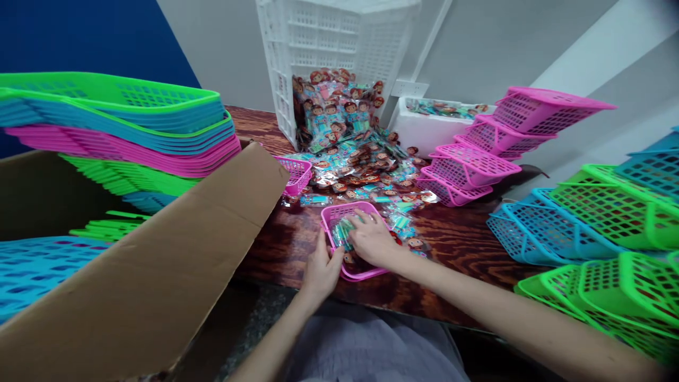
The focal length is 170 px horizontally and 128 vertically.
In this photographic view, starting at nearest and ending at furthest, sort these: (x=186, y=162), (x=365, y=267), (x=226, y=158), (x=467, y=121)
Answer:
(x=186, y=162)
(x=226, y=158)
(x=365, y=267)
(x=467, y=121)

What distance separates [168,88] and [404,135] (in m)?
0.76

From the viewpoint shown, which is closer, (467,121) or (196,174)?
(196,174)

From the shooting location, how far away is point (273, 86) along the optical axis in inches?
27.37

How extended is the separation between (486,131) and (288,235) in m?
0.74

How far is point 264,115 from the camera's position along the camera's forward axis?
1.08 meters

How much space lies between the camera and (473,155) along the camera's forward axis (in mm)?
502

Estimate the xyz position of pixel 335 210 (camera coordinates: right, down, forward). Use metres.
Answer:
(0.004, 0.068, 0.430)

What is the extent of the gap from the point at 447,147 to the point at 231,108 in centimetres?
134.6

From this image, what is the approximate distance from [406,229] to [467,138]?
0.51 metres

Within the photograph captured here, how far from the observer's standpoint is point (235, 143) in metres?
0.31

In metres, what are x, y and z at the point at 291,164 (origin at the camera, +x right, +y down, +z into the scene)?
(-0.159, -0.127, 0.614)

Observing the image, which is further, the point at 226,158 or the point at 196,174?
the point at 226,158

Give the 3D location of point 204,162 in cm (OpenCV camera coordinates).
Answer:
(-19.3, -5.6, 24.5)

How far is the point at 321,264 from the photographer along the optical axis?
28.7cm

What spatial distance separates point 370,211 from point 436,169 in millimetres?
336

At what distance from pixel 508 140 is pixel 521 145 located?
52mm

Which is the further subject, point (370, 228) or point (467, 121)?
point (467, 121)

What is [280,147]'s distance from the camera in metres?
0.81

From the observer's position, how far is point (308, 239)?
44.6cm

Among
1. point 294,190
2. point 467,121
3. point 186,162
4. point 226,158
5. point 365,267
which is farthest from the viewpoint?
point 467,121

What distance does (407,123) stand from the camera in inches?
27.03

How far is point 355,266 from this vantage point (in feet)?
1.19
